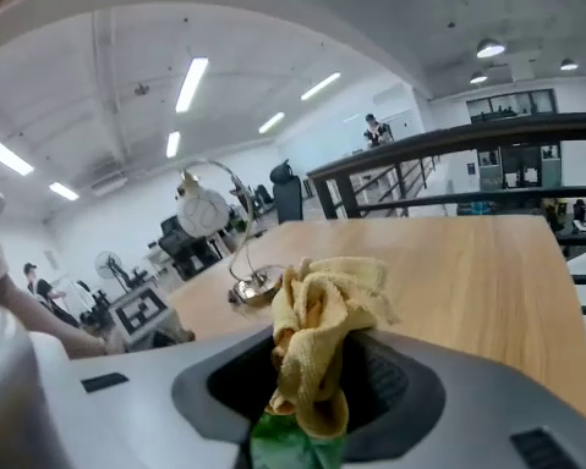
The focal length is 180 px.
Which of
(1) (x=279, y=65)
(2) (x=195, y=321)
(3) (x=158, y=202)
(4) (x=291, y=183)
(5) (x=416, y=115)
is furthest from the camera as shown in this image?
(3) (x=158, y=202)

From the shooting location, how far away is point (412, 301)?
0.273m

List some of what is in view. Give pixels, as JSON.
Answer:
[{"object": "bunched yellow cloth", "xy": [317, 327]}]

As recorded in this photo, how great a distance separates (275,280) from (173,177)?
18.488 feet

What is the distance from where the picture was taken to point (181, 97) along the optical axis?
6.934 feet

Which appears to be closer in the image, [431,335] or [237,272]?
[431,335]

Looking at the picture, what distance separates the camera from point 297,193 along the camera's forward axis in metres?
1.404

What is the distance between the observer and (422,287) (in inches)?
11.37

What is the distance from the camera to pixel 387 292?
318 millimetres

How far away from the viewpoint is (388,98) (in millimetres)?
3532

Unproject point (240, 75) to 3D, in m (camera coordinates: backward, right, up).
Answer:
(-2.878, -1.078, 3.044)

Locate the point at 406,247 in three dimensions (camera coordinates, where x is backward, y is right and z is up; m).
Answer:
(-0.425, 0.293, -0.034)

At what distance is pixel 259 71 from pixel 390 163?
391.7 cm

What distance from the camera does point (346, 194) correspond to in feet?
2.707

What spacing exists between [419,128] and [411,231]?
466.3 centimetres

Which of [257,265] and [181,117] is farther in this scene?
[181,117]

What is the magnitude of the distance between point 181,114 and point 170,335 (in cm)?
481.3

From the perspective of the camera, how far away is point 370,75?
3469 mm
